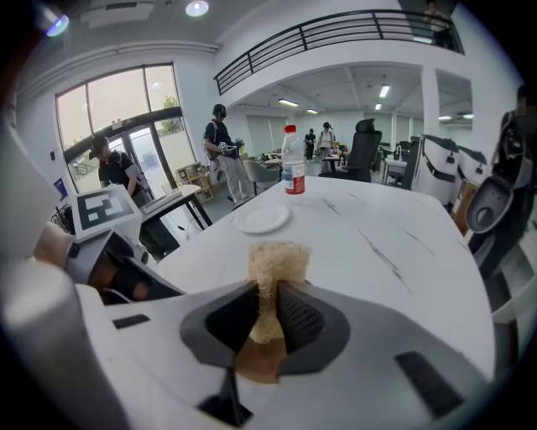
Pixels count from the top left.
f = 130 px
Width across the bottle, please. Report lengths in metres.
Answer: 0.057 meters
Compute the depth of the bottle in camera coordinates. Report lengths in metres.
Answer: 0.337 meters
